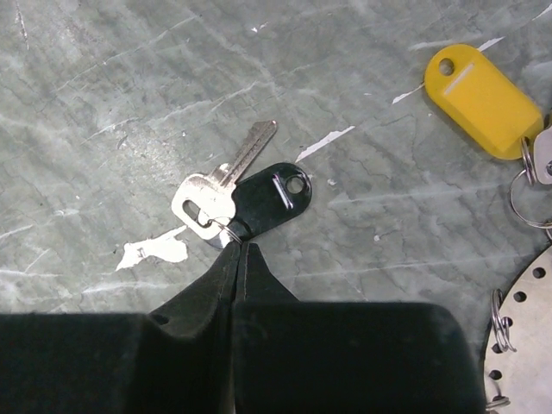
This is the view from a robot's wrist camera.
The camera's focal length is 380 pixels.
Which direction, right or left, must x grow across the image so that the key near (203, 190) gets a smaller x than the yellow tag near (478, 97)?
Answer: right
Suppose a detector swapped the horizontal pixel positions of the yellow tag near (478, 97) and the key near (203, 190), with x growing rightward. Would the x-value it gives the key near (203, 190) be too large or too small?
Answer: too large
